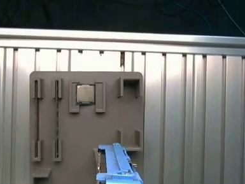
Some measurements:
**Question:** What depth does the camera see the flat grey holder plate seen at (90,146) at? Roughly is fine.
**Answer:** It's about 0.45 metres away.

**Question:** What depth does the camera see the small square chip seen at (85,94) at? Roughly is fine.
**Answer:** It's about 0.45 metres away.

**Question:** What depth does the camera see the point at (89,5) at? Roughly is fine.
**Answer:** It's about 1.31 metres away.

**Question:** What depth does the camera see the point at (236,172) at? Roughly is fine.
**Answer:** It's about 0.50 metres away.

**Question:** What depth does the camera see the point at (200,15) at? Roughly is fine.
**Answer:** It's about 1.39 metres away.

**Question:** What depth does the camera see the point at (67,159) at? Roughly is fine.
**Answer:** It's about 0.45 metres away.

